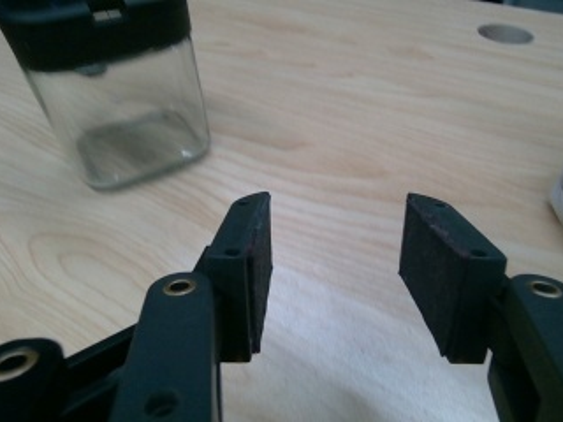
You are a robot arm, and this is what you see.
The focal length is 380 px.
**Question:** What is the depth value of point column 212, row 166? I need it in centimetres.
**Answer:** The camera is separated from point column 212, row 166 by 21.7cm.

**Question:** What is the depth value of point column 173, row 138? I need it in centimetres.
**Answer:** The camera is separated from point column 173, row 138 by 20.1cm.

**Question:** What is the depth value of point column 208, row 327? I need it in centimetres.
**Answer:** The camera is separated from point column 208, row 327 by 6.0cm.

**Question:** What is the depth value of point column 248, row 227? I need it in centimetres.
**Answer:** The camera is separated from point column 248, row 227 by 8.5cm.

